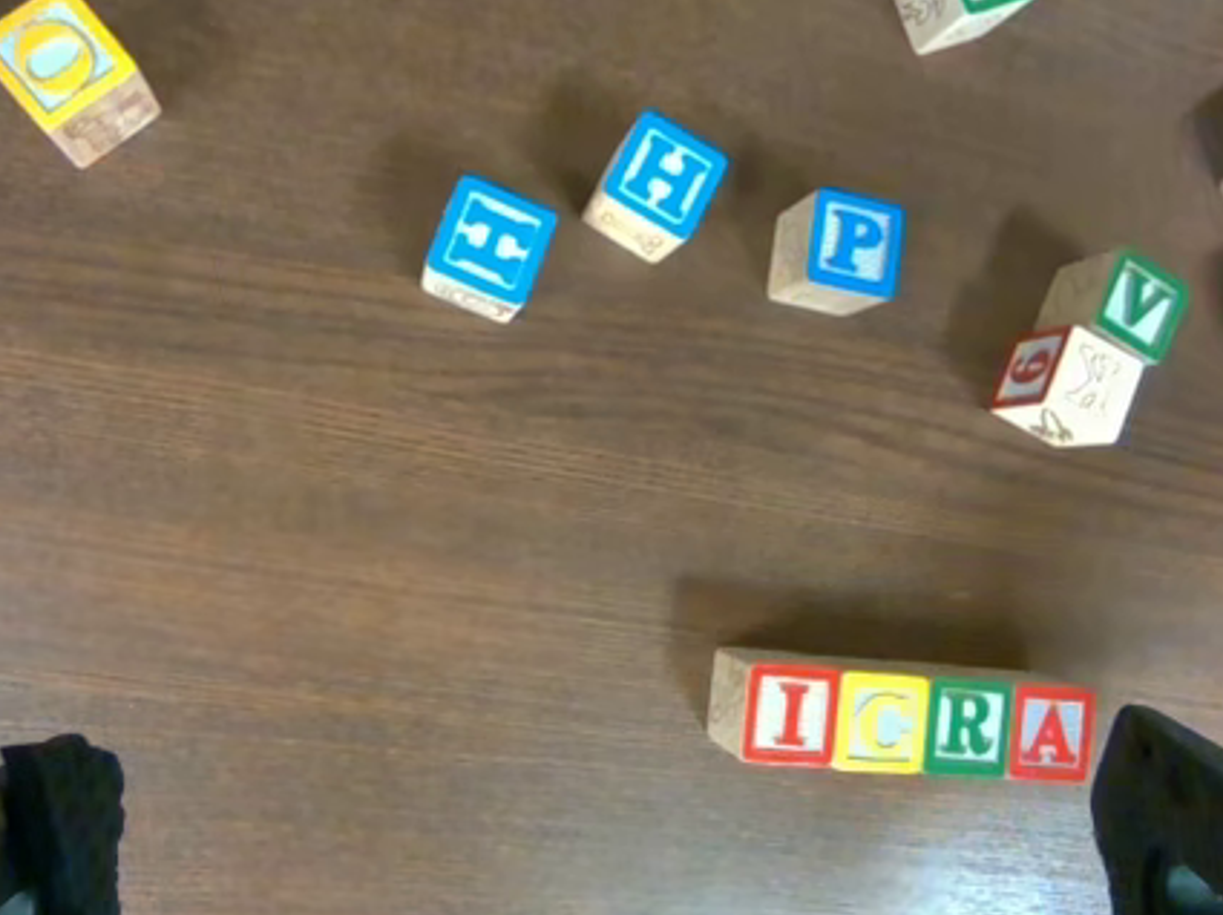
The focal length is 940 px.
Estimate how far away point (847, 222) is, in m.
0.292
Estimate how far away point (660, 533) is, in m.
0.307
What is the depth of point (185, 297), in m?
0.279
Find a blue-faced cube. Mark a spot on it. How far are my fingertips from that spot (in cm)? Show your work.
Where the fingertips would meet: at (569, 784), depth ≈ 9.5 cm
Blue-faced cube: at (484, 260), depth ≈ 26.8 cm
Forward = object depth − fingertip depth = 26.8 − 9.5 = 17.3 cm
Right of the fingertips ≈ -2.6 cm
Down from the fingertips ≈ -8.9 cm
Straight-line distance = √(forward² + right² + down²) = √(17.3² + (-2.6)² + (-8.9)²) = 19.6 cm
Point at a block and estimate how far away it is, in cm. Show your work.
Position in the image: (50, 50)
Opposite edges: (27, 110), (113, 38)
Size in the image = √((113 − 27)² + (110 − 38)²) = 112 px
Real size ≈ 3.0 cm
Depth = focal length × real size ÷ size in the image = 940 × 3.0 ÷ 112 = 25.2 cm
